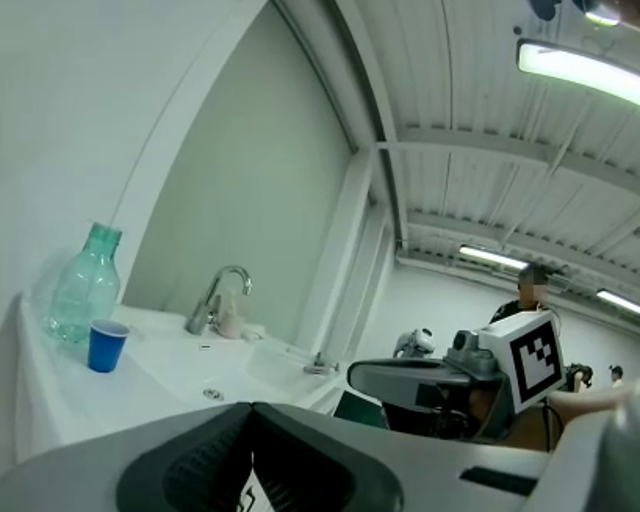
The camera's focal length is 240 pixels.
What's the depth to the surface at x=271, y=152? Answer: 1226 millimeters or so.
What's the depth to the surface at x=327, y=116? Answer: 1793 millimeters or so.
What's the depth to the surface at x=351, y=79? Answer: 1661 millimeters or so.
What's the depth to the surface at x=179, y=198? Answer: 747 millimeters or so.
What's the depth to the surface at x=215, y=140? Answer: 859 millimeters or so.
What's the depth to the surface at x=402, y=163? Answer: 2897 millimeters or so.
